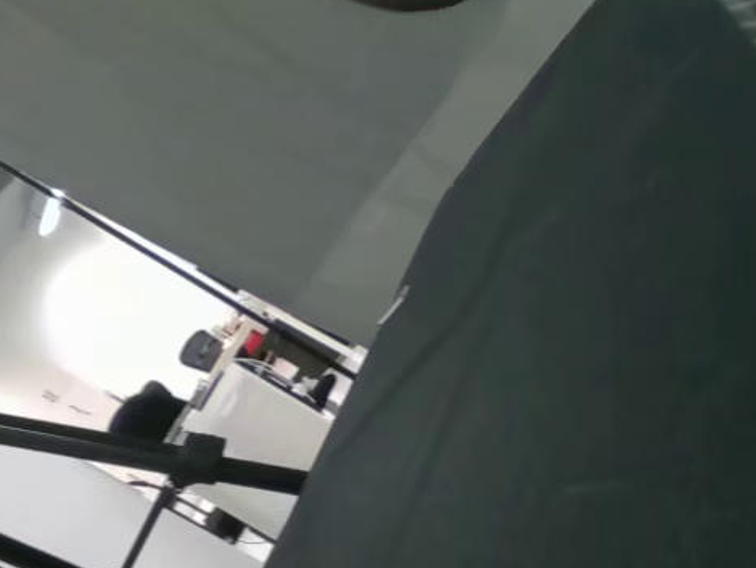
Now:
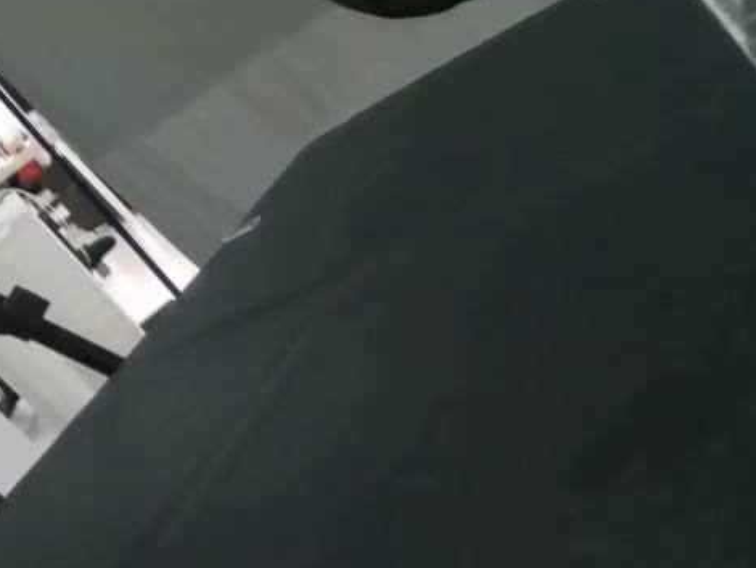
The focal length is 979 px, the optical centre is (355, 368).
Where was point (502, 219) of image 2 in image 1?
[628, 160]
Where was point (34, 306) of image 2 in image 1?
[212, 447]
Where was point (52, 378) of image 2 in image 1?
hidden
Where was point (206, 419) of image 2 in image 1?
[378, 499]
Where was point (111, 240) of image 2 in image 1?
[331, 377]
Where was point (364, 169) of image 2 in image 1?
[491, 191]
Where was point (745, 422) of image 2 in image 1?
out of view
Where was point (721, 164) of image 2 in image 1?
out of view
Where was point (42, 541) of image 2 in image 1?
out of view
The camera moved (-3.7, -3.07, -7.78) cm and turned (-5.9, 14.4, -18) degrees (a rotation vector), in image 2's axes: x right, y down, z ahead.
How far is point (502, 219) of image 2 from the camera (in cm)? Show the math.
Match in image 1: (628, 160)
Lens distortion: small
Corrected for the turn = (628, 160) rotated by (5.9, -14.4, 18) degrees = (447, 121)
Parallax in y = 121 − 219 = -98 px
Pixels from centre = 121 − 368 = -247 px
Depth = (focal length × move down − pixels from centre × move ahead) ÷ parallax = (979 × (-3.07) − (-247) × (-7.78)) ÷ (-98) = (-3005.53 − 1921.66) ÷ (-98) = -4927.19 ÷ (-98) = 50.3 cm
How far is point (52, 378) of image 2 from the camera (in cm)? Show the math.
Match in image 1: hidden, so can't triangulate
Estimated depth ≈ 287.6 cm
